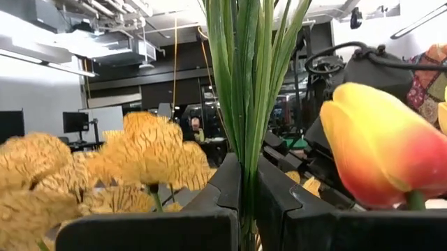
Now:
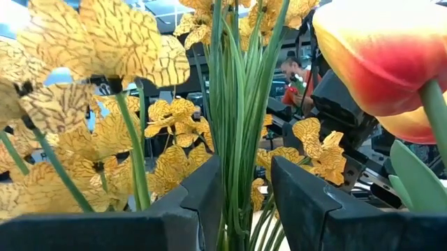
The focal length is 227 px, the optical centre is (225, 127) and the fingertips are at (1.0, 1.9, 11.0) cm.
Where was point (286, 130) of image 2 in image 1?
[282, 164]
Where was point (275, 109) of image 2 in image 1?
[272, 144]
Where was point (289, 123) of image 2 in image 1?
[285, 158]
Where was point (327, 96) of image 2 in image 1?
[317, 141]
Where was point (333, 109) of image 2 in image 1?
[325, 149]
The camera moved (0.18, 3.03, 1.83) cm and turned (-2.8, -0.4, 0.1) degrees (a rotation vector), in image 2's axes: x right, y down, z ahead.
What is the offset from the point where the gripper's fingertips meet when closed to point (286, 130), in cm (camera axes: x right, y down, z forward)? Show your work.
Match in image 1: (282, 164)
Lens distortion: small
Without the rotation = (282, 164) rotated by (2.8, 0.4, -0.1) degrees = (283, 153)
Disparity in y = 153 - 130 = 23 px
Pixels from centre = 153 - 127 = 26 px
Depth = (focal length × move down - pixels from centre × move ahead) / disparity = (227 × 3.03 - 26 × 1.83) / 23 = (687.81 - 47.58) / 23 = 640.23 / 23 = 27.8 cm
Right of the camera = (x - centre x) × depth / focal length = (286 - 225) × 27.8 / 227 = 7.5 cm
Down from the camera = (y - centre y) × depth / focal length = (130 - 127) × 27.8 / 227 = 0.4 cm
From the fingertips = (right, down, depth) - fingertips = (7.5, 0.4, 27.8) - (1.0, 1.9, 11.0) = (6.5, -1.5, 16.8) cm
Between the fingers? no
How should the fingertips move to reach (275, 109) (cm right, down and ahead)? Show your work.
Match in image 1: (272, 144)
Lens distortion: small
Without the rotation = (272, 144) rotated by (2.8, 0.4, -0.1) degrees = (274, 133)
Disparity in y = 133 - 109 = 24 px
Pixels from centre = 133 - 127 = 6 px
Depth = (focal length × move down - pixels from centre × move ahead) / disparity = (227 × 3.03 - 6 × 1.83) / 24 = (687.81 - 10.98) / 24 = 676.83 / 24 = 28.2 cm
Right of the camera = (x - centre x) × depth / focal length = (275 - 225) × 28.2 / 227 = 6.2 cm
Down from the camera = (y - centre y) × depth / focal length = (109 - 127) × 28.2 / 227 = -2.2 cm
From the fingertips = (right, down, depth) - fingertips = (6.2, -2.2, 28.2) - (1.0, 1.9, 11.0) = (5.2, -4.1, 17.2) cm
Between the fingers? no
